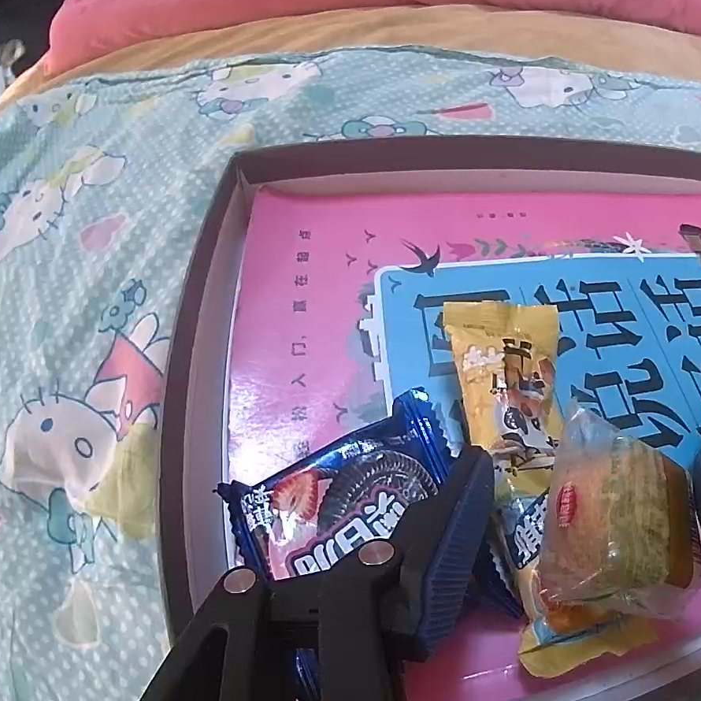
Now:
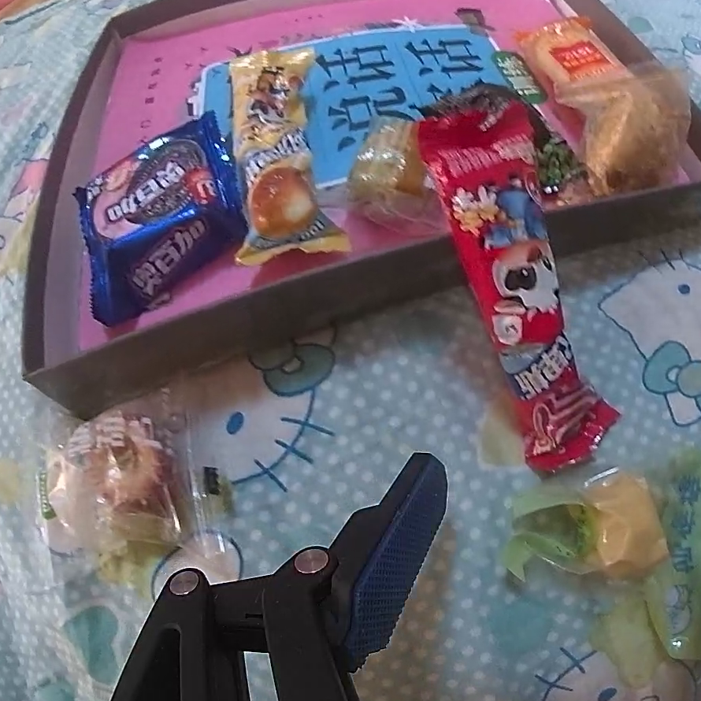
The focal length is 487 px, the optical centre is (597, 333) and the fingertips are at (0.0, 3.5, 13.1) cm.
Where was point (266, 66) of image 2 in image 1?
[506, 338]
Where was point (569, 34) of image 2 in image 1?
out of view
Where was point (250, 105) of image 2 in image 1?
[502, 415]
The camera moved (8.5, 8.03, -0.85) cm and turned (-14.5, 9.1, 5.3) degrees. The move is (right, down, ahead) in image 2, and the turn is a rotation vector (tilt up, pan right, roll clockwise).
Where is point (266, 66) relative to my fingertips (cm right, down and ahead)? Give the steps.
Same point in image 1: (506, 338)
Lens distortion: too large to triangulate
Depth by eye: about 14.5 cm
Right of the camera: about -13.8 cm
Down from the camera: about -11.1 cm
From the fingertips = (right, down, depth) - fingertips = (-13.8, -11.1, 14.5) - (0.0, 3.5, 13.1) = (-13.8, -14.6, 1.4) cm
If I closed now, would that point be between the fingertips? no
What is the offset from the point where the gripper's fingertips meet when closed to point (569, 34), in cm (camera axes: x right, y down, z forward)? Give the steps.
Same point in image 1: out of view, so can't triangulate
Depth by eye: about 23.2 cm
Right of the camera: about -1.6 cm
Down from the camera: about -16.5 cm
From the fingertips = (right, down, depth) - fingertips = (-1.6, -16.5, 23.2) - (0.0, 3.5, 13.1) = (-1.6, -20.0, 10.1) cm
If I closed now, would that point be between the fingertips? no
